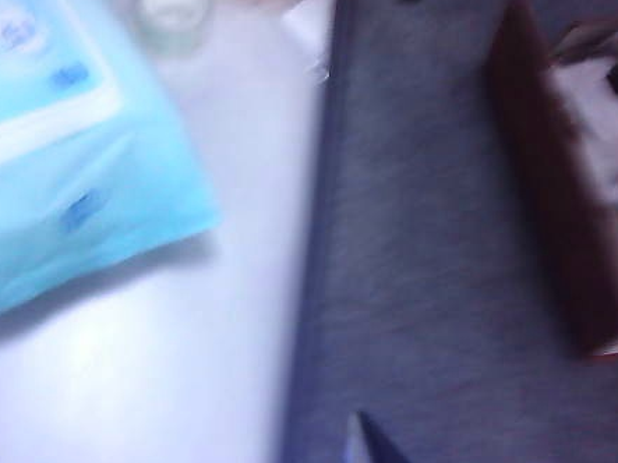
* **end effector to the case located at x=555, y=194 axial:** 7.0 inches
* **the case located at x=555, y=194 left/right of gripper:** Right
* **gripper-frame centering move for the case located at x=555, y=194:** Right: 6.1 inches; down: 2.7 inches
